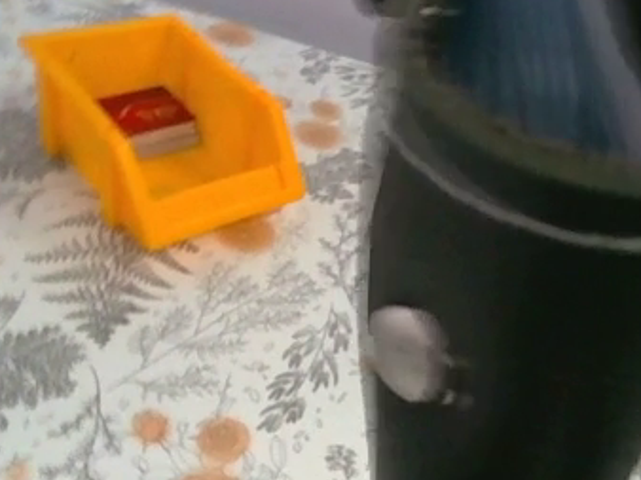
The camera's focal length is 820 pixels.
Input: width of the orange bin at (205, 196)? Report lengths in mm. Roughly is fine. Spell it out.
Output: One hundred sixty-nine millimetres
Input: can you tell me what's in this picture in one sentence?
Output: a yellow-orange plastic bin with a small red and white box in it sits on a white surface printed with grey leaves and orange flowers, with a dark rounded object close up on the right.
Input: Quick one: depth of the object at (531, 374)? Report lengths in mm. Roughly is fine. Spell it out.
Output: Forty-nine millimetres
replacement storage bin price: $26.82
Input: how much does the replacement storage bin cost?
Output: it costs $26.82
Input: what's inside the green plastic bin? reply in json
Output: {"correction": "the bin is yellow-orange, not green", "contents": "a small red and white box"}
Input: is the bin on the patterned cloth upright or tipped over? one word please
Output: upright
